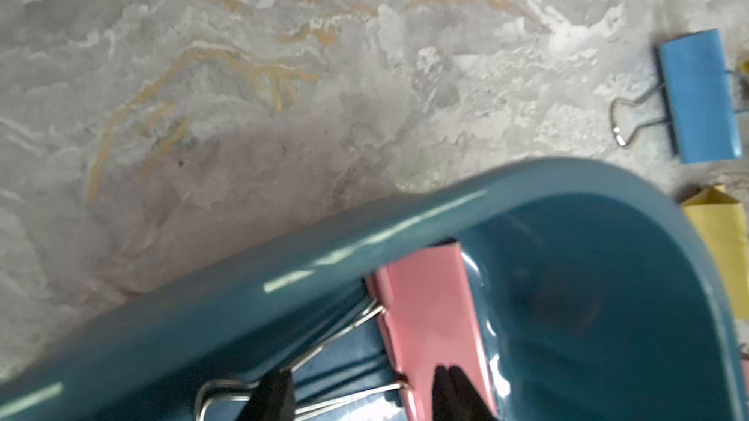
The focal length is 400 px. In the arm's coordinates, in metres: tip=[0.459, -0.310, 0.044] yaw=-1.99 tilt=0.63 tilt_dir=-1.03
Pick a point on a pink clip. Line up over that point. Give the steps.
Pink clip: pixel (426, 313)
Where the gripper would land: (336, 348)
Offset right in the picture ≈ 0.023 m
Offset up in the picture ≈ 0.009 m
Picture right, in the arm's axes = (cos(yaw), sin(yaw)) = (cos(-1.99), sin(-1.99)) = (-0.407, -0.913)
Picture up, in the arm's axes = (-sin(yaw), cos(yaw)) = (0.913, -0.407)
Move = offset right × picture right + offset up × picture up = 0.023 × (-0.407, -0.913) + 0.009 × (0.913, -0.407) = (-0.001, -0.025) m
Goal = tip + move = (0.459, -0.310) + (-0.001, -0.025) = (0.458, -0.335) m
Distance to move = √((-0.001)² + (-0.025)²) = 0.025 m
Lined up before the move (within 0.02 m)? 0.025 ≥ 0.02, so no
